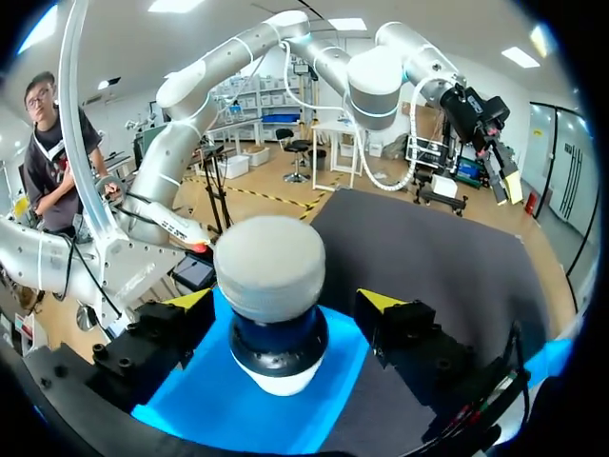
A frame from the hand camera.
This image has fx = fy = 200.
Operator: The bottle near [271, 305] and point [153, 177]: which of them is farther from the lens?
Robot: It's point [153, 177].
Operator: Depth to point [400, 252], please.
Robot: Roughly 34.4 cm from the viewpoint.
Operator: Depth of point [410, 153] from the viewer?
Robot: About 300.3 cm from the camera.
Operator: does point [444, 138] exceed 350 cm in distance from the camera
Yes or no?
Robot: No.
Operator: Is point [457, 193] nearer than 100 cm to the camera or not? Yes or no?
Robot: No.
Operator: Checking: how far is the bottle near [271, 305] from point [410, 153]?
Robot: Roughly 382.1 cm.
